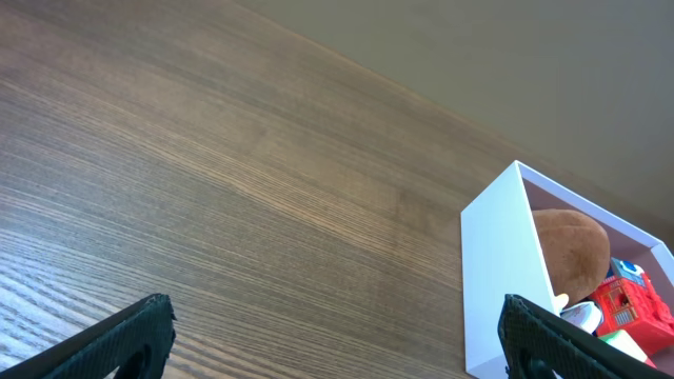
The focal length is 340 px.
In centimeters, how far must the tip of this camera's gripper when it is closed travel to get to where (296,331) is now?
15.4

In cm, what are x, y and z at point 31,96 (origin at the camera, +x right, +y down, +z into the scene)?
(-24.8, -7.6, 27.4)

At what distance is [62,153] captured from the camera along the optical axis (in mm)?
251

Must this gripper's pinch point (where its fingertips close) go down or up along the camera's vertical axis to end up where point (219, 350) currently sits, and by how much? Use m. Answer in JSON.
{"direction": "down", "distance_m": 0.063}

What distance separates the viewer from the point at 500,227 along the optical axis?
30.8 cm

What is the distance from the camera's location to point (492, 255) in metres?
0.301

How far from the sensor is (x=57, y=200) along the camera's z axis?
22.7cm

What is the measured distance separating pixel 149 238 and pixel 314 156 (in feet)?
0.604

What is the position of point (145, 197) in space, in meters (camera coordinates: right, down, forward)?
(-0.143, 0.006, 0.254)

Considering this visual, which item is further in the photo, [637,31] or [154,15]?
[637,31]

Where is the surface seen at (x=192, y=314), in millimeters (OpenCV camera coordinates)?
(-91, 78, 214)

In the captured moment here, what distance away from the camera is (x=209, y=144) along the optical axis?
1.042 ft

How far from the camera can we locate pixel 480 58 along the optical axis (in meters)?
0.548

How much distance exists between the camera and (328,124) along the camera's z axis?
16.58 inches

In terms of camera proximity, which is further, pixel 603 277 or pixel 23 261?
pixel 603 277

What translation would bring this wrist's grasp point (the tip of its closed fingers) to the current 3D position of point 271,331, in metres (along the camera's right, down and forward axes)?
(-0.043, 0.060, 0.131)

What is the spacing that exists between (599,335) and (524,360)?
1.051 feet

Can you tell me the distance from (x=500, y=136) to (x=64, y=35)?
0.645m

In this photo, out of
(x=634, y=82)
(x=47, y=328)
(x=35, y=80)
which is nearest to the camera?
(x=47, y=328)

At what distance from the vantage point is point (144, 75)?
0.346m

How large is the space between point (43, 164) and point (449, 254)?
1.152 feet

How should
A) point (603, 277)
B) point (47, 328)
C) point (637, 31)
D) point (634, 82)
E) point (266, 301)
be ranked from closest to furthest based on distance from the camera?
1. point (47, 328)
2. point (266, 301)
3. point (603, 277)
4. point (637, 31)
5. point (634, 82)

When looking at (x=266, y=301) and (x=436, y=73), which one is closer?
(x=266, y=301)

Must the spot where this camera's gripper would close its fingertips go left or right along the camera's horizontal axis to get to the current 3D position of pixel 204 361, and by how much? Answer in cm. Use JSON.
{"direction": "left", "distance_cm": 7.7}

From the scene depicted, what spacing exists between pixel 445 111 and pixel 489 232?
0.333 meters

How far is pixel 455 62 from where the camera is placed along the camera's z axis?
55.9cm
